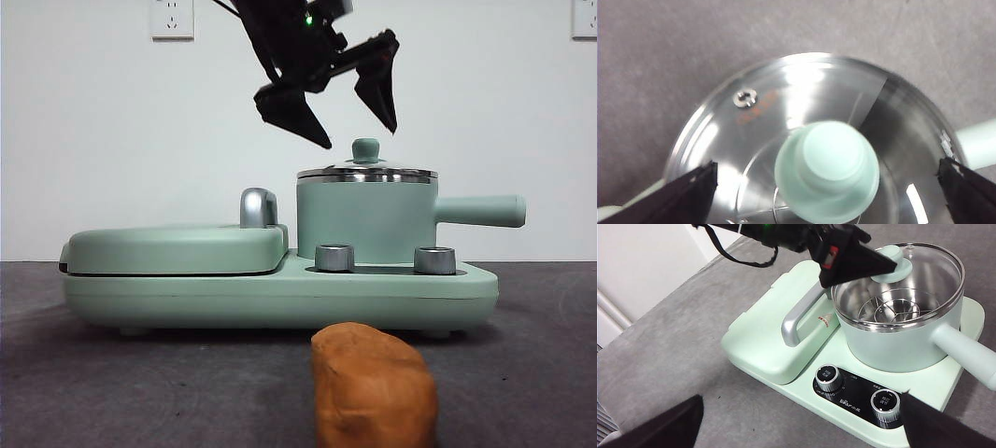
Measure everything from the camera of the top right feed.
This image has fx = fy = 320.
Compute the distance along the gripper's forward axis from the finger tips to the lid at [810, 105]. ~82 mm
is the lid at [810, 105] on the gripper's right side No
